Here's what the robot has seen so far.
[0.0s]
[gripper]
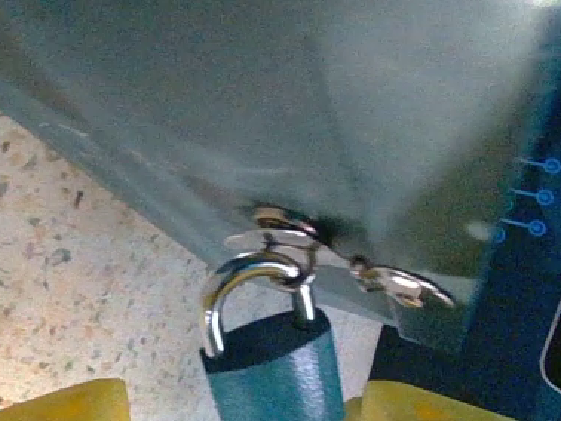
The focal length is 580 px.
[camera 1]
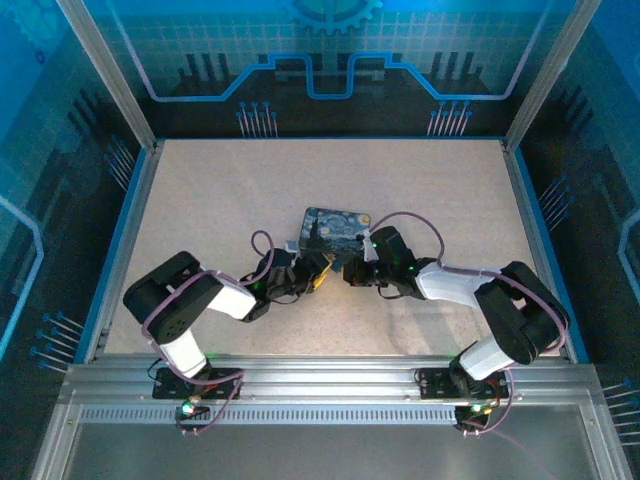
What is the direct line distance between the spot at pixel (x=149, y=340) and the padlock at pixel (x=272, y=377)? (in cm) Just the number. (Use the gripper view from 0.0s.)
6
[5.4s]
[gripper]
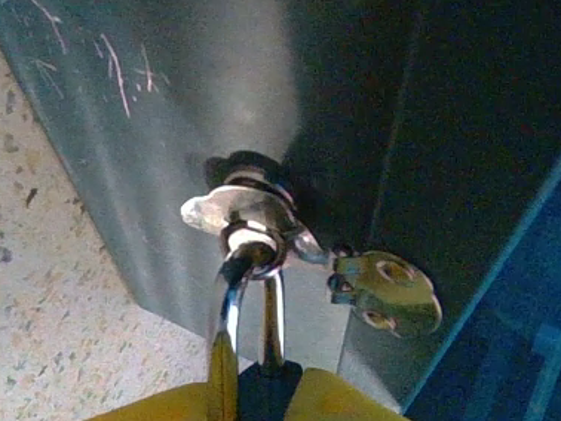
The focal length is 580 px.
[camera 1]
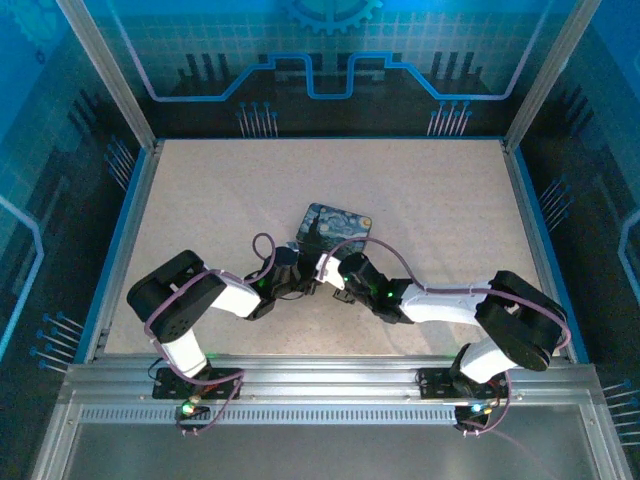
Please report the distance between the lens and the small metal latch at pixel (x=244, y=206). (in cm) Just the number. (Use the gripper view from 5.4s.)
7
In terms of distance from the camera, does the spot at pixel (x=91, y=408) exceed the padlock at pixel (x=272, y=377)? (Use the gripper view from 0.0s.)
no
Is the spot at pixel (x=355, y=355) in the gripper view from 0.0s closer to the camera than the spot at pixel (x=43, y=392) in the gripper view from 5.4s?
no
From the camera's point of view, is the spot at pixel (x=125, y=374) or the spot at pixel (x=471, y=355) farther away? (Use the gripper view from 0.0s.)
spot at pixel (x=471, y=355)
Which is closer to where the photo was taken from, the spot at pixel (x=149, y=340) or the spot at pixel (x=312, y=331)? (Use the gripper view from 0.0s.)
spot at pixel (x=312, y=331)
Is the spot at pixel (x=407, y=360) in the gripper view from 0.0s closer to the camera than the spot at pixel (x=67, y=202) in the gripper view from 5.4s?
no
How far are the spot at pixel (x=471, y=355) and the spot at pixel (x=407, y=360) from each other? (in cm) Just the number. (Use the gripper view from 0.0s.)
7
